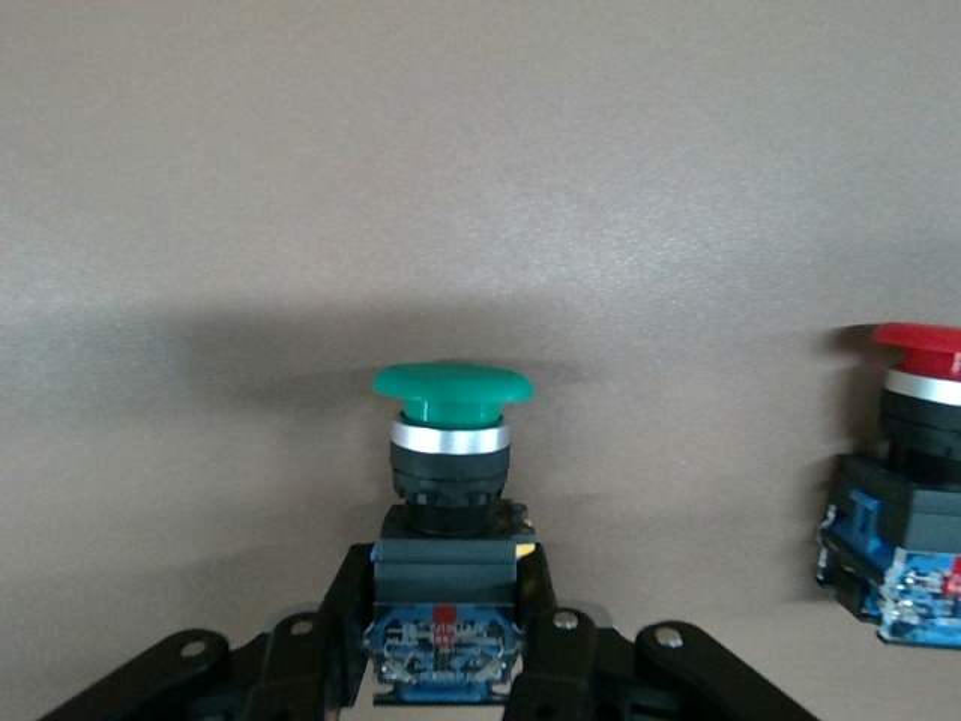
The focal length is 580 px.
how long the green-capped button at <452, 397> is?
34 millimetres
